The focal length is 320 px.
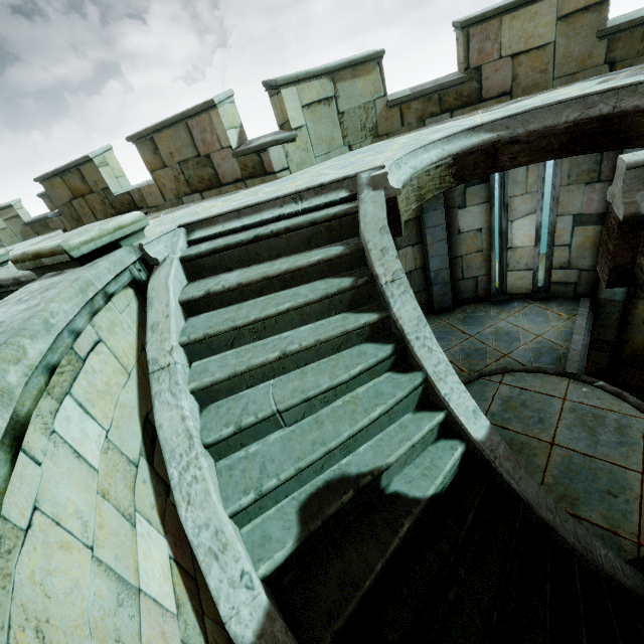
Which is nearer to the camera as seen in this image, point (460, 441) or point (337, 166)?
point (460, 441)

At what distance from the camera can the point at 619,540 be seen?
3859mm

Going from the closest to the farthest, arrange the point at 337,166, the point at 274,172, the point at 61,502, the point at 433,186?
the point at 61,502, the point at 433,186, the point at 337,166, the point at 274,172

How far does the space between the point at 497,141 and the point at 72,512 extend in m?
5.55

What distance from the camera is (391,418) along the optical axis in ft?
9.58

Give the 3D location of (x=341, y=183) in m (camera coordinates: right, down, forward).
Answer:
(0.21, -1.46, 3.41)

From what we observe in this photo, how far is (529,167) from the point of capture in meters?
6.65

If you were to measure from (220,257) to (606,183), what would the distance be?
24.1ft

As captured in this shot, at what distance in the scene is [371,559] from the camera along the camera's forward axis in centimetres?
234

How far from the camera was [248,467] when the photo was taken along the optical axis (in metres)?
2.66

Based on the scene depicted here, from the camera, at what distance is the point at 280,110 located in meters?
5.83

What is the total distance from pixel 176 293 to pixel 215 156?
3.89 m

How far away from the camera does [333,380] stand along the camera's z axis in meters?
2.89

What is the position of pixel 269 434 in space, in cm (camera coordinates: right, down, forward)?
(-47, 100, 288)

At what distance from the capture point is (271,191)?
4.72 metres

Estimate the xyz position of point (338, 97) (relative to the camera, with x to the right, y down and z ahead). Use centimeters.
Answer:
(31, -420, 602)

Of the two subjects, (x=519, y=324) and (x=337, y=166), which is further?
(x=519, y=324)

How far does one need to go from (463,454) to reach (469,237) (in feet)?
20.3

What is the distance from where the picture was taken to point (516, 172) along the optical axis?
6785 mm

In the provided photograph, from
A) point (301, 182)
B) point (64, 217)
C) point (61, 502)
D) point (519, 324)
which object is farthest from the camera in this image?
point (64, 217)

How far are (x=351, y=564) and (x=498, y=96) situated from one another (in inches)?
309

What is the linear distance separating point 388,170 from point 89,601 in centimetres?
391

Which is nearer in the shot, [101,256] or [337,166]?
[101,256]
